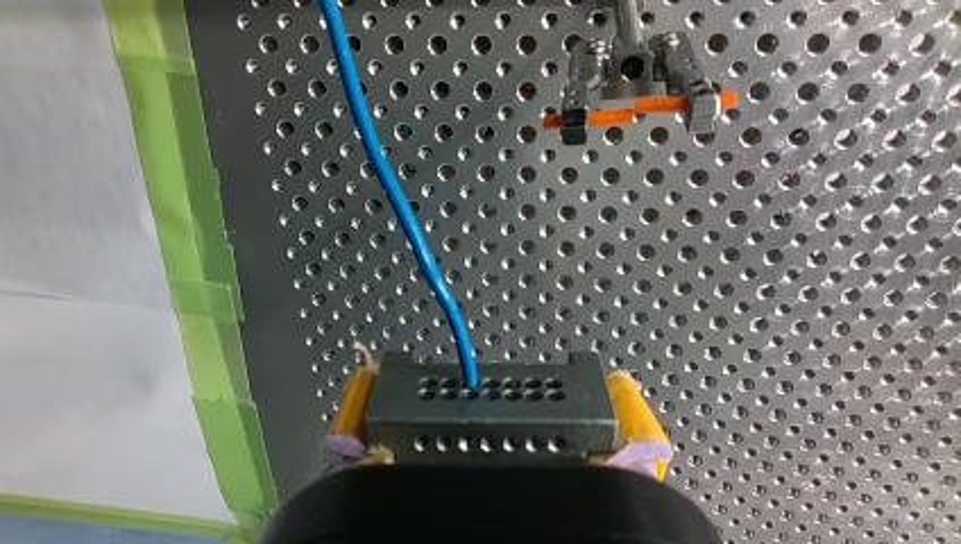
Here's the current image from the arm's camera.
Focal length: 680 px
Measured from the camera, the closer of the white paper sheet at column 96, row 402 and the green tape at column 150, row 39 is the green tape.
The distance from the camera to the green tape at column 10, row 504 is 56 centimetres.
